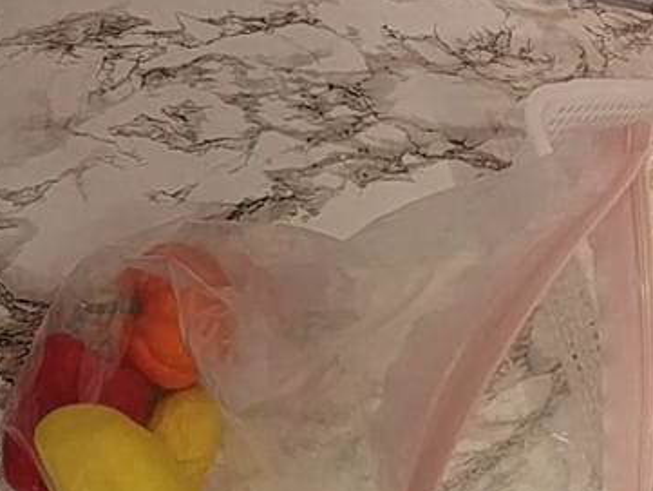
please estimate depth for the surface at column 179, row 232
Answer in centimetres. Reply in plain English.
The distance between the lens and the surface at column 179, row 232 is 38.9 centimeters.
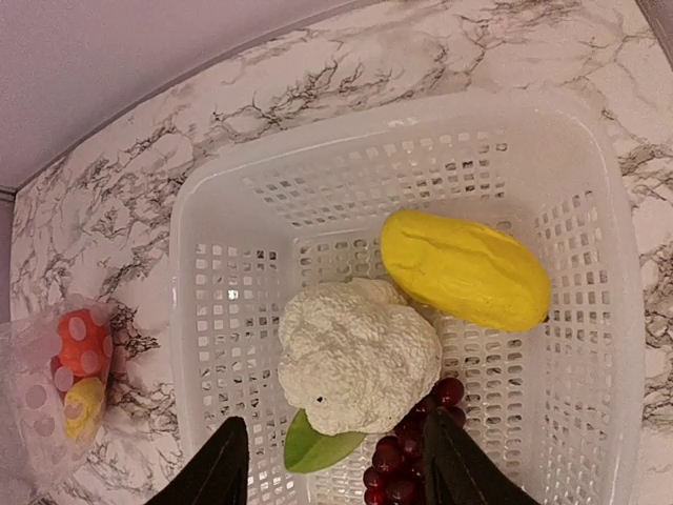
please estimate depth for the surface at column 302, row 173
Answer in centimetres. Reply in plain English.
The distance between the lens and the surface at column 302, row 173 is 22.0 centimeters.
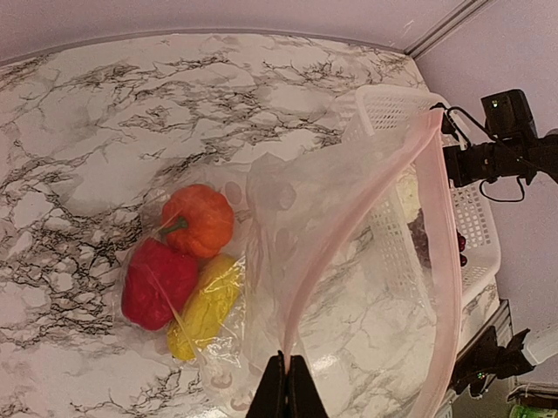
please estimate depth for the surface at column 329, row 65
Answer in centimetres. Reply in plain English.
The distance between the lens and the surface at column 329, row 65 is 51.3 centimeters.
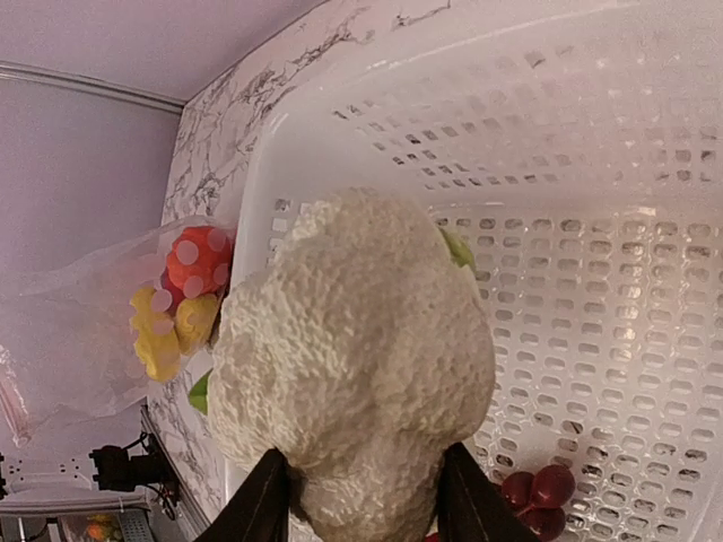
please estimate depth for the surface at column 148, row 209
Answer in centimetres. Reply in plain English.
The distance between the lens and the surface at column 148, row 209 is 79.7 centimeters.
